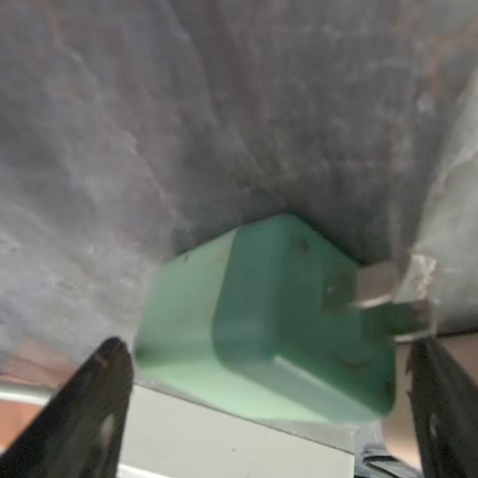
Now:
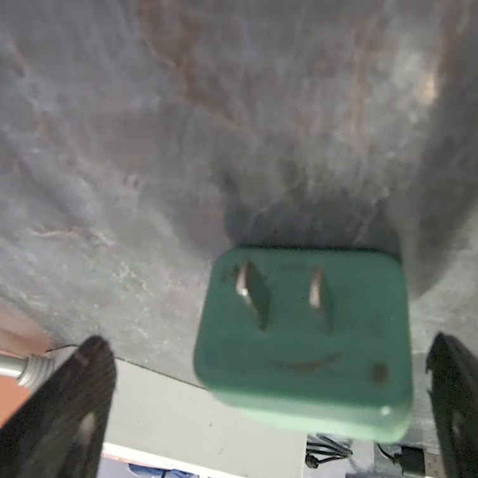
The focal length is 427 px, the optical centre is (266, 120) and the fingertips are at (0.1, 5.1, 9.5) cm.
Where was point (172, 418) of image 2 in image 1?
[192, 442]
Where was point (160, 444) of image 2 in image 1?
[181, 469]
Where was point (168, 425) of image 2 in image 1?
[188, 450]
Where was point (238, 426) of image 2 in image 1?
[266, 449]
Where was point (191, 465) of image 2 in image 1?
out of view
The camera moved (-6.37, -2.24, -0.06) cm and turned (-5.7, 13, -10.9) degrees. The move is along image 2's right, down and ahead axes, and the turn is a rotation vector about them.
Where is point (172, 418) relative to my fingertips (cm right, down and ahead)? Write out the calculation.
In image 1: (192, 442)
Lens distortion: small
With the camera's turn undone = (192, 442) rotated by (5.7, -13, 10.9) degrees = (37, 374)
Parallax in x = 37 - 172 = -135 px
Pixels from centre = 37 - 266 = -229 px
Depth = (focal length * move right - pixels from centre * move ahead) / parallax = (427 * (-6.37) - (-229) * (-0.06)) / (-135) = (-2719.99 - 13.74) / (-135) = -2733.73 / (-135) = 20.2 cm
Right of the camera: about -4.5 cm
Down from the camera: about 13.2 cm
Offset = (right, down, depth) - fingertips = (-4.5, 13.2, 20.2) - (0.1, 5.1, 9.5) = (-4.6, 8.1, 10.7) cm
Between the fingers? no
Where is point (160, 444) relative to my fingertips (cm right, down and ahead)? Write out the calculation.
In image 1: (181, 469)
Lens distortion: small
With the camera's turn undone = (181, 469) rotated by (5.7, -13, 10.9) degrees = (21, 399)
Parallax in x = 21 - 160 = -139 px
Pixels from centre = 21 - 266 = -245 px
Depth = (focal length * move right - pixels from centre * move ahead) / parallax = (427 * (-6.37) - (-245) * (-0.06)) / (-139) = (-2719.99 - 14.7) / (-139) = -2734.69 / (-139) = 19.7 cm
Right of the camera: about -4.9 cm
Down from the camera: about 14.0 cm
Offset = (right, down, depth) - fingertips = (-4.9, 14.0, 19.7) - (0.1, 5.1, 9.5) = (-5.0, 8.9, 10.2) cm
Between the fingers? no
